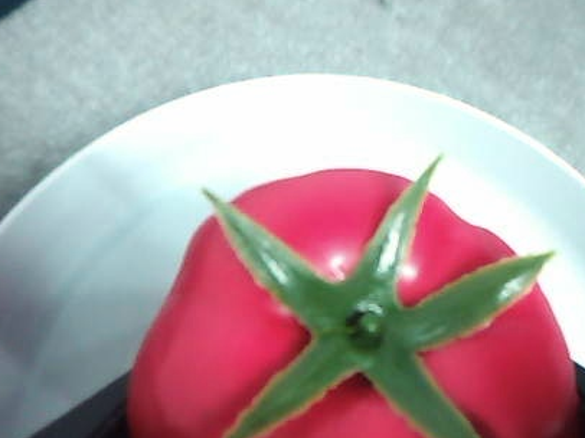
Query: gap between jaw tips and the plate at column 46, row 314?
Result: 8.0 cm.
